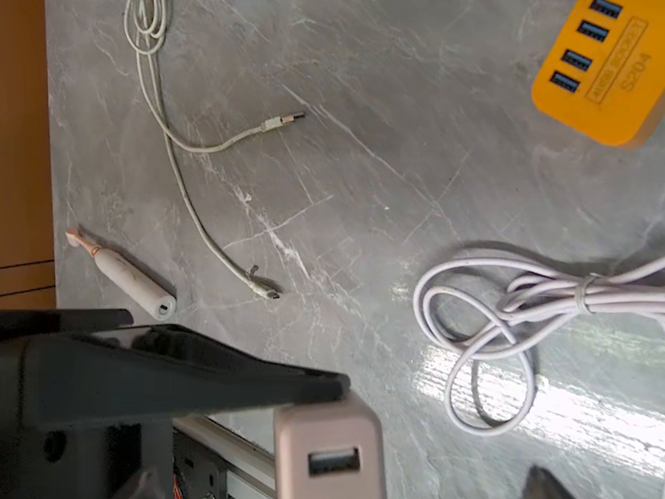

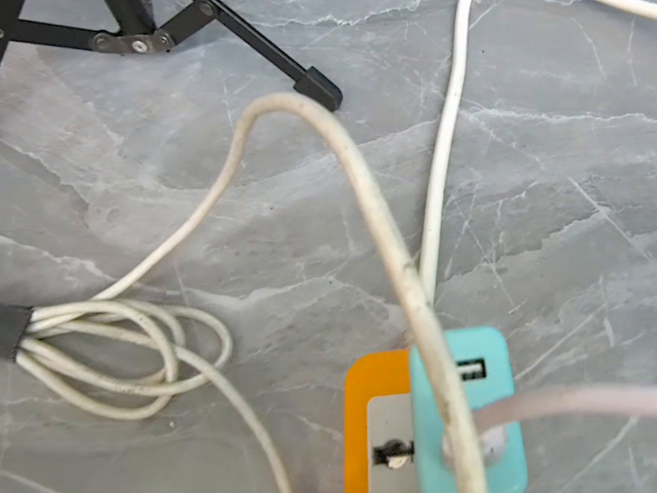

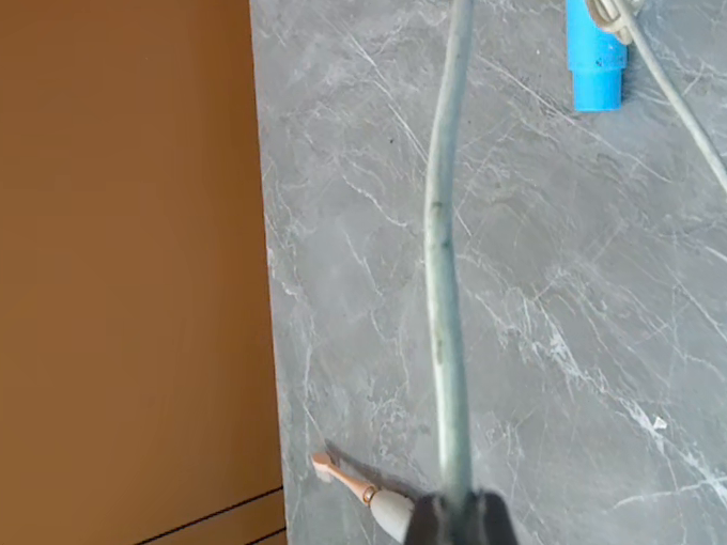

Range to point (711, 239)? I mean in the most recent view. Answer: 33 cm from the camera.
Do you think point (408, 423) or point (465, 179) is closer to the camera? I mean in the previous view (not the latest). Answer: That's point (408, 423).
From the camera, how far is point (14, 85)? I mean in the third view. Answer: Estimated at 62 cm.
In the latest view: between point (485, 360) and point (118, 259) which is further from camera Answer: Farther: point (118, 259)
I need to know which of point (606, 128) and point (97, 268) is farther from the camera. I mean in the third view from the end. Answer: It would be point (97, 268).
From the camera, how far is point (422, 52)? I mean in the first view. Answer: 29 cm, roughly.
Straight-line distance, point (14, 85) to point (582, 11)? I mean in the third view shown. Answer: That's roughly 48 cm.
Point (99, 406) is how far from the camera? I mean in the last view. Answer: Its depth is about 67 cm.
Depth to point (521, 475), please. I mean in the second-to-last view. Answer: It's about 13 cm away.
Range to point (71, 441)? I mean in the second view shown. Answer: 23 cm.
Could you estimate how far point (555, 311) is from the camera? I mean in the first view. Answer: Estimated at 25 cm.
